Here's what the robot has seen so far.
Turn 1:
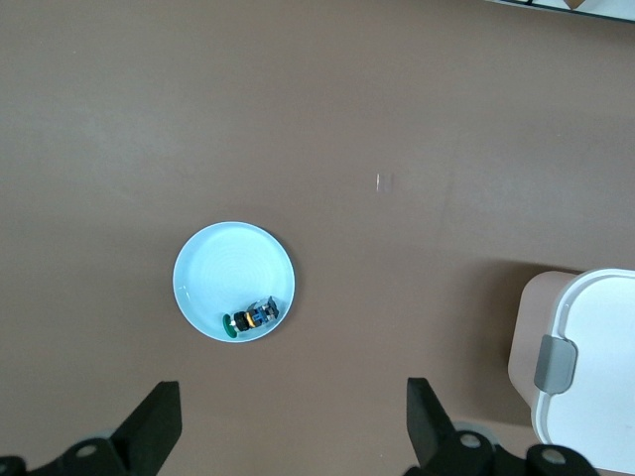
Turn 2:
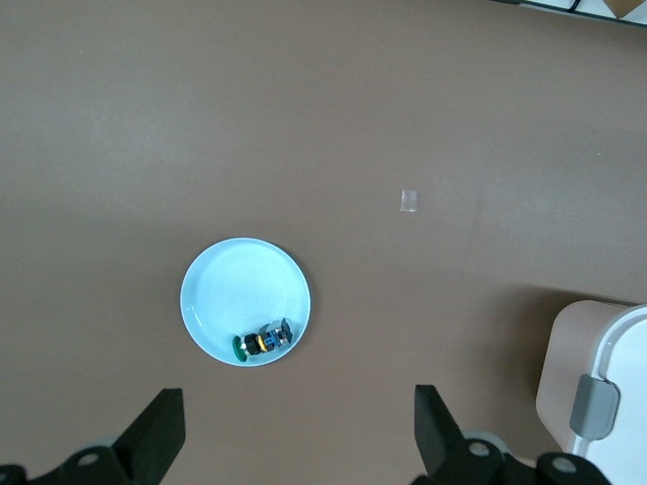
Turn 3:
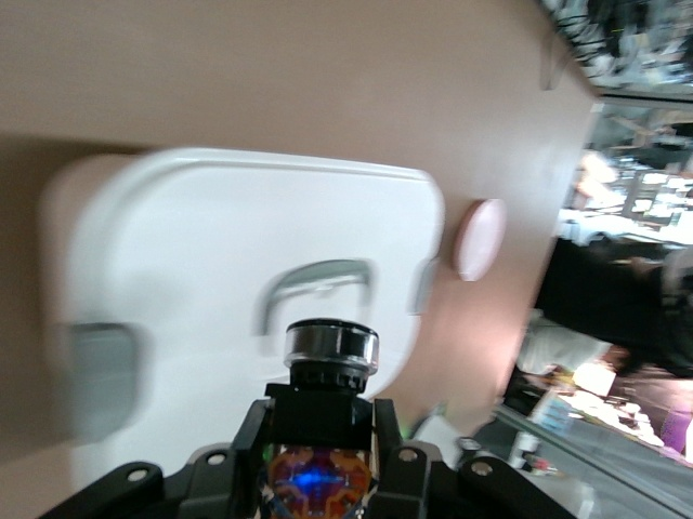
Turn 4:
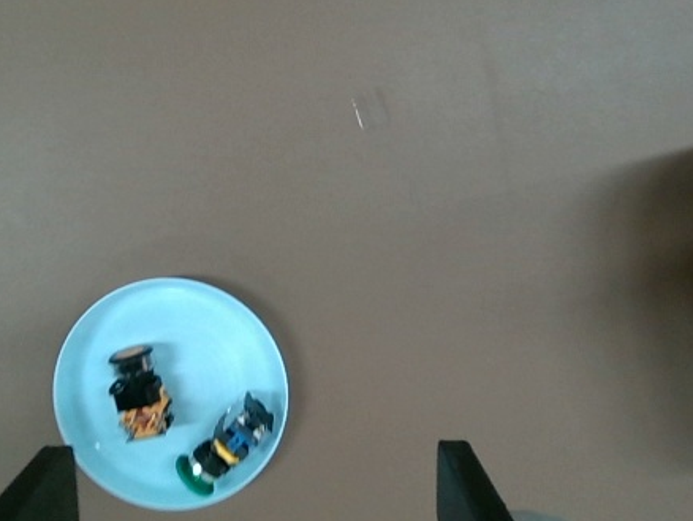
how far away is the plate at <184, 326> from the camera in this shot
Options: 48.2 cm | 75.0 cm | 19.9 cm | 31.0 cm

48.2 cm

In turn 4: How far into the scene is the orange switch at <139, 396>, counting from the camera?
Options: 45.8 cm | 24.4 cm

45.8 cm

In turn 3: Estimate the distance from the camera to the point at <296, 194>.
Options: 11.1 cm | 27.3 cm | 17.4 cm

27.3 cm

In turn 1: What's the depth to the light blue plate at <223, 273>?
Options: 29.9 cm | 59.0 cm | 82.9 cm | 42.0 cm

59.0 cm

